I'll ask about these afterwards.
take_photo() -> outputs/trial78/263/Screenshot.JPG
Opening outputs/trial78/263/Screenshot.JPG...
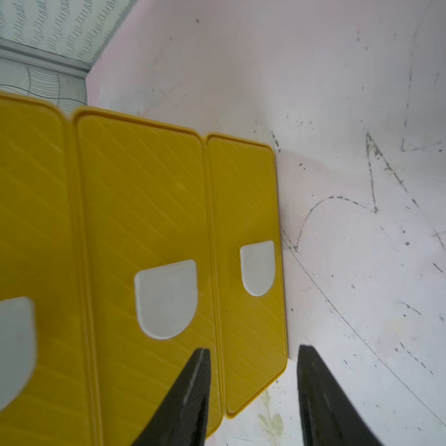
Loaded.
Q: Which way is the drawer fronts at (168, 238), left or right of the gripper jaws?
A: left
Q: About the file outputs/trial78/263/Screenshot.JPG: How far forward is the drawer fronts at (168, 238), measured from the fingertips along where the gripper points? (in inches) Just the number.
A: 2.4
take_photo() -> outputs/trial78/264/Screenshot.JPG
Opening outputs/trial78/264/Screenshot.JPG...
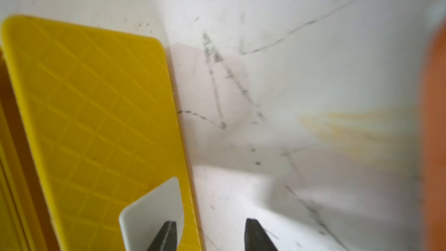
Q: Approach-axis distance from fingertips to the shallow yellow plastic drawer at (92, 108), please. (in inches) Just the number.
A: 0.6
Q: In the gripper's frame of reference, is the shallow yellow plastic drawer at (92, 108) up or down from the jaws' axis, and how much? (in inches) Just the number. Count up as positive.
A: 2.2
